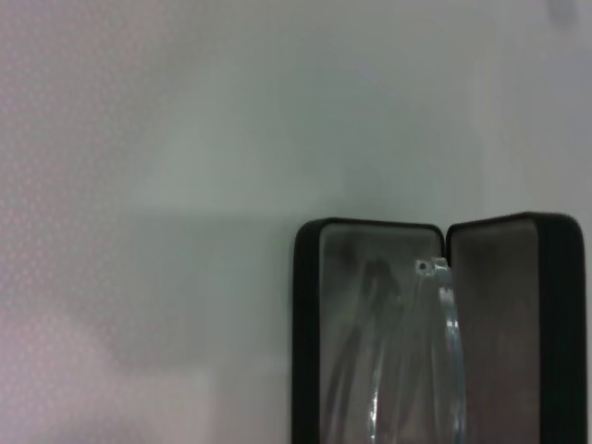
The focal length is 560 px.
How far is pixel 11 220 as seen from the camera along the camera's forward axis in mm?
155

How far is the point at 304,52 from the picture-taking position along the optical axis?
21.3cm

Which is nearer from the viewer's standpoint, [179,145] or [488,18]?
[179,145]

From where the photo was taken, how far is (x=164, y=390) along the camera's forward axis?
17.7 cm

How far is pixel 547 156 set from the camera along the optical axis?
30.0 centimetres

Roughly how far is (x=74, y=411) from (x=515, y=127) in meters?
0.237

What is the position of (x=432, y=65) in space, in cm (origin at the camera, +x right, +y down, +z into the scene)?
(5.8, -7.1, 25.3)

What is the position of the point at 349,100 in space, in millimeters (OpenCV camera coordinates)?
(19, -49, 225)

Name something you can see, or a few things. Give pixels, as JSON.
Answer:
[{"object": "clear glasses", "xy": [421, 362]}, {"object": "case", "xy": [370, 278]}]

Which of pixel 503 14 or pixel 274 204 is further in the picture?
pixel 503 14

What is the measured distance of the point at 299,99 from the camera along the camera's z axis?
0.211 meters

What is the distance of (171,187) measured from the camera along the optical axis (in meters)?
0.181

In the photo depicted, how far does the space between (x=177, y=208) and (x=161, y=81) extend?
4.1 centimetres

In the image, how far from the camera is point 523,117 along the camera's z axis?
29.0 cm

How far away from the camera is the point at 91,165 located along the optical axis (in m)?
0.167

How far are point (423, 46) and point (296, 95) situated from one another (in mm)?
75
